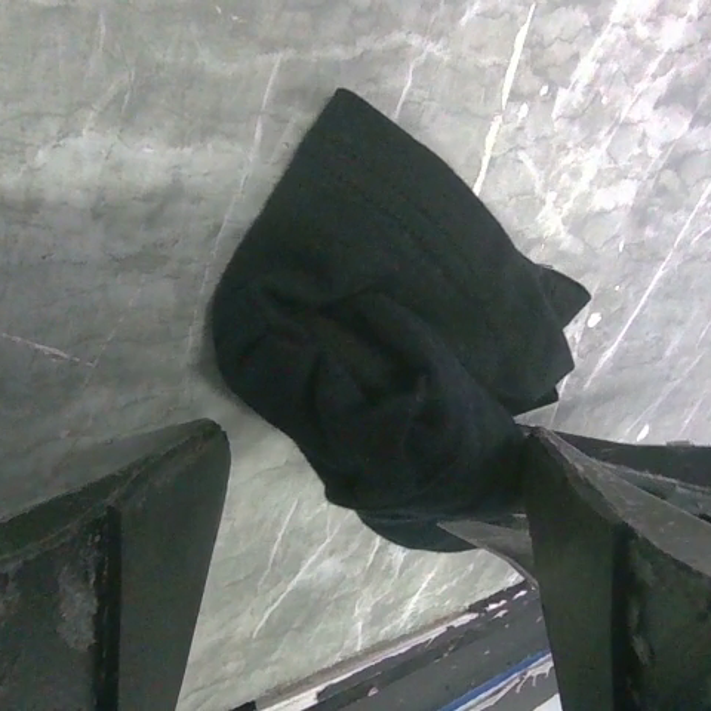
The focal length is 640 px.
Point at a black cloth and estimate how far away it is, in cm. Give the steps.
Location: (388, 314)
Edge pixels: (305, 455), (490, 212)
Span in pixels = sqrt((490 - 305)**2 + (455 - 212)**2) = 305 px
Physical span ~ 7.7 cm
Distance from the camera = focal length * physical span / span in pixels = 640 * 7.7 / 305 = 16.2 cm
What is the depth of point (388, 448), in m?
0.141
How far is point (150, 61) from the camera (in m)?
0.109
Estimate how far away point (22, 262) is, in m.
0.110
